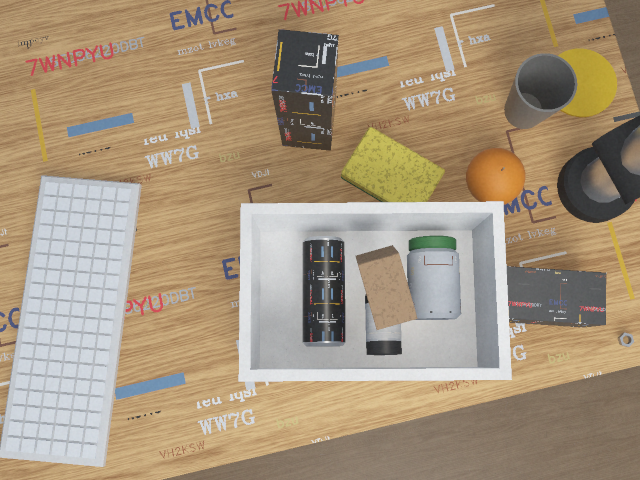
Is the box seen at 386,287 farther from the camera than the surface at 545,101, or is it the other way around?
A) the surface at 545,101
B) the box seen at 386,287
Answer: A)
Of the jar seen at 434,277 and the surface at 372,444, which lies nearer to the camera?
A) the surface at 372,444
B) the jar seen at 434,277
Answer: B)
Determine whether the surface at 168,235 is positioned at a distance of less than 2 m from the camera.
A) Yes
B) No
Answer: A)
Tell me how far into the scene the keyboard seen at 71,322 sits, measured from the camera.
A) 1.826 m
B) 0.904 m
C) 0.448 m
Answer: B)
